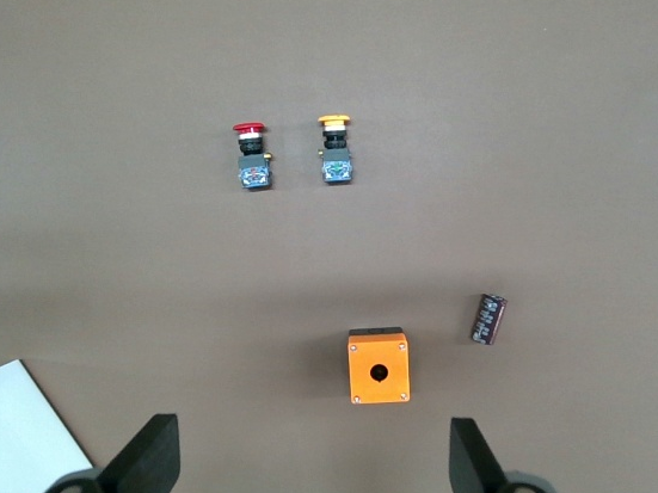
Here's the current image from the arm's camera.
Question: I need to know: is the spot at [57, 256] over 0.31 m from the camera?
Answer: yes

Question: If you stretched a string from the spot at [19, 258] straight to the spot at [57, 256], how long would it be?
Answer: 0.05 m

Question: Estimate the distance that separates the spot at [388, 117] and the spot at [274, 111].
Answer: 0.15 m

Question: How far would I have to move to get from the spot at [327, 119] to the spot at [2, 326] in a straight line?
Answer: 0.52 m

